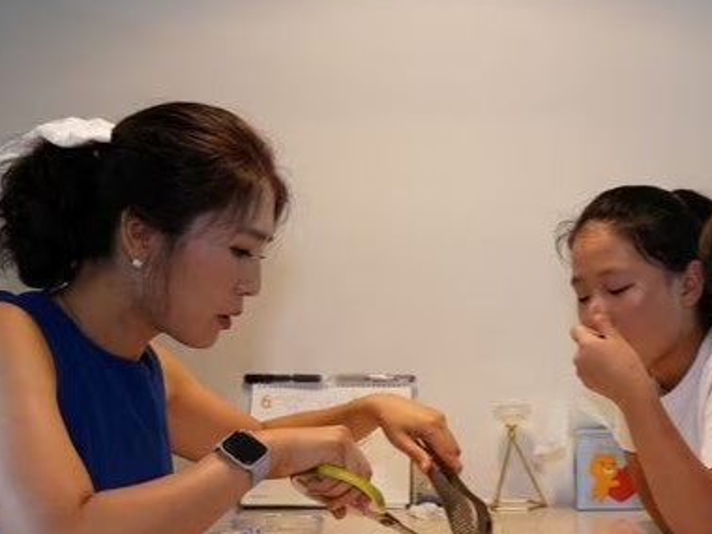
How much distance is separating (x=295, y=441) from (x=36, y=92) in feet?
3.76

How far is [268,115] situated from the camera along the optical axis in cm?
222

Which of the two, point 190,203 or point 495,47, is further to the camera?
point 495,47

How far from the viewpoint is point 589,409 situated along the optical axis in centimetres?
202

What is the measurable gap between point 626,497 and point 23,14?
143 centimetres

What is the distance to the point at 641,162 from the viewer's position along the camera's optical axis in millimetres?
2115

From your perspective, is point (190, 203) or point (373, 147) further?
point (373, 147)

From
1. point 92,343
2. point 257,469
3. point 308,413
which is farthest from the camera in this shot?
point 308,413

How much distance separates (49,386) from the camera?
48.0 inches

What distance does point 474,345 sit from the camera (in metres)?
2.15

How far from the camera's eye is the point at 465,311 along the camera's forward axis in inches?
84.9

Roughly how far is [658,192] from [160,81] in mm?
1009

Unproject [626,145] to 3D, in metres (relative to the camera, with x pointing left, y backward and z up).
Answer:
(-0.50, -2.12, 0.23)

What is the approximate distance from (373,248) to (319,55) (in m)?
0.37

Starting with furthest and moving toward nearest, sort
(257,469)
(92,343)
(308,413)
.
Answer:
(308,413) → (92,343) → (257,469)

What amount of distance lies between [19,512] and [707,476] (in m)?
0.74

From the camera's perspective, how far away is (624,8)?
2143 mm

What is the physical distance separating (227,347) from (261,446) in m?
1.04

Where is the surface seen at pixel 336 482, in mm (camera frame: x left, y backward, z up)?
(22, -1442, -264)

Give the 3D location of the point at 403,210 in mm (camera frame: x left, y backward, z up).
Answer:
(-92, -2183, 104)

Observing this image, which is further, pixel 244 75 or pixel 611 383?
pixel 244 75

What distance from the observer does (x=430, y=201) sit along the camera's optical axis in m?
2.18

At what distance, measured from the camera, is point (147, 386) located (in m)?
1.50
